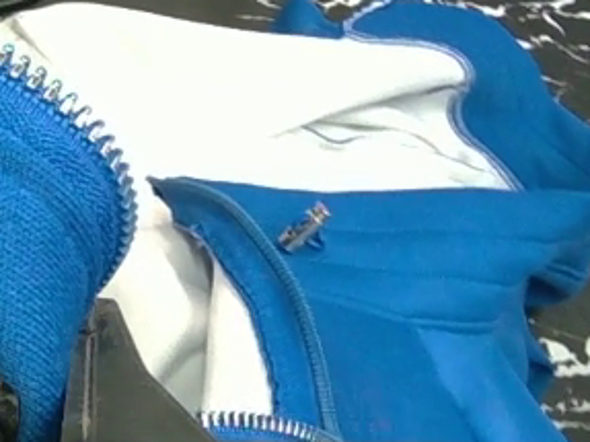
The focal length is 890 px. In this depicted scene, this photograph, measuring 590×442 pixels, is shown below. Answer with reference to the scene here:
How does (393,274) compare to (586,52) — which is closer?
(393,274)

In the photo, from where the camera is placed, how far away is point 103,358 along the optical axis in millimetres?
107

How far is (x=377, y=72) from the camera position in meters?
0.529

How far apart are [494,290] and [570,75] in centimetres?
32.2

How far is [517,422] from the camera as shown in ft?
1.312

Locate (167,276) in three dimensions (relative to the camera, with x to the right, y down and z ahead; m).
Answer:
(-0.050, 0.022, 0.346)

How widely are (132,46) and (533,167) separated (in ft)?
0.896

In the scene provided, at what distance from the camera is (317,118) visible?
0.511m

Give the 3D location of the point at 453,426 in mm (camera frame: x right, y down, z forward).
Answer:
(60, 82, 376)

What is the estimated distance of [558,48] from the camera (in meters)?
0.717

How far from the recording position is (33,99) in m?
0.101

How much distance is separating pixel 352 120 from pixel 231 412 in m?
0.259

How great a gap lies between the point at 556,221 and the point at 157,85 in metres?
0.205

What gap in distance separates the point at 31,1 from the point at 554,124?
1.129 ft

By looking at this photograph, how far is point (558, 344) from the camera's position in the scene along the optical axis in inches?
22.17

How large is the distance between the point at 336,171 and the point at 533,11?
300 millimetres

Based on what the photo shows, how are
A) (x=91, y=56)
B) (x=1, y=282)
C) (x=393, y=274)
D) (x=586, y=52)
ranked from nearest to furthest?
1. (x=1, y=282)
2. (x=393, y=274)
3. (x=91, y=56)
4. (x=586, y=52)

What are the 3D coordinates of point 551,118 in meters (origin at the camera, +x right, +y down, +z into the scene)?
(0.158, -0.066, 0.612)

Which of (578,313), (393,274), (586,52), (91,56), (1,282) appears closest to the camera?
(1,282)

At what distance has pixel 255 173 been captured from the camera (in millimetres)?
483

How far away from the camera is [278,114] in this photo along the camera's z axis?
0.495m

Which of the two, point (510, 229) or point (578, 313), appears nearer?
point (510, 229)

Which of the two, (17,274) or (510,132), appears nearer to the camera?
(17,274)
